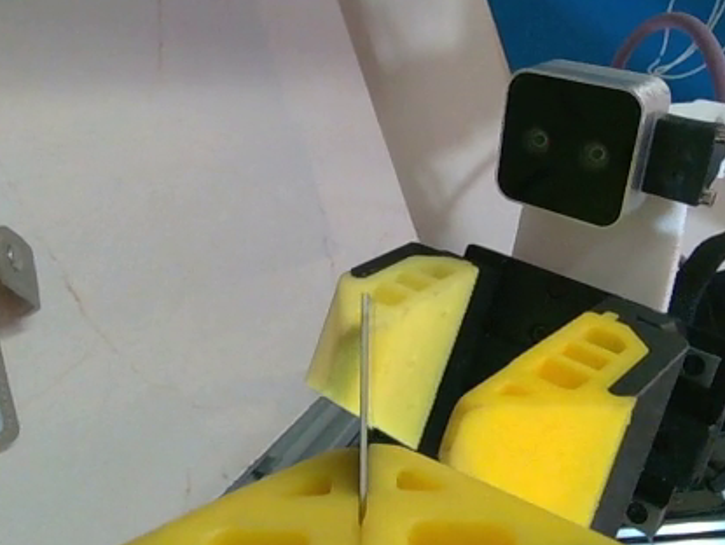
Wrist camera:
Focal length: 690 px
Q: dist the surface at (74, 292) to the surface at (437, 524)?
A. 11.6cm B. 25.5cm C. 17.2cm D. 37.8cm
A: B.
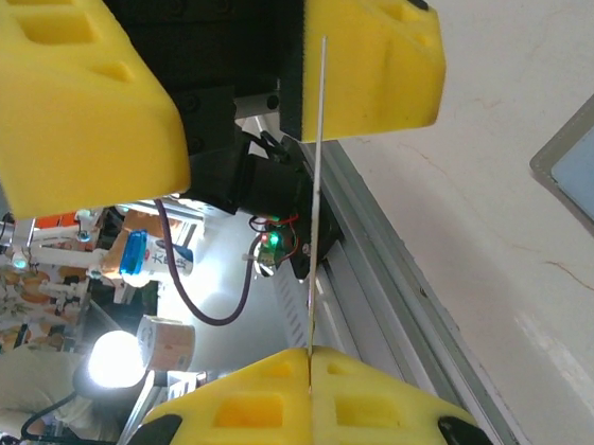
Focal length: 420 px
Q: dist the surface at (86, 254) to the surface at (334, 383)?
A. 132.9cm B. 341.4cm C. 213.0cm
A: A.
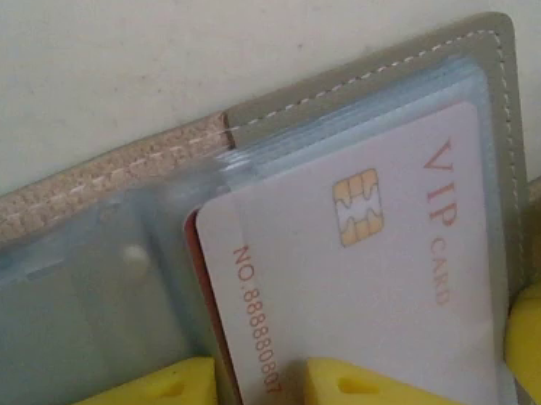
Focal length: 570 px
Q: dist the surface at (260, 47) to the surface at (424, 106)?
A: 3.0cm
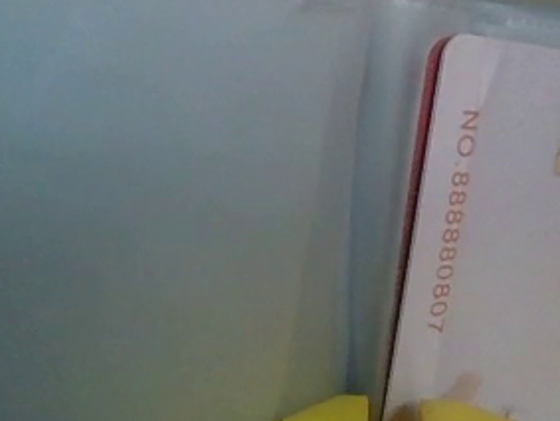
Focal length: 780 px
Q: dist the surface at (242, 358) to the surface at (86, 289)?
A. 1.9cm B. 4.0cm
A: A.
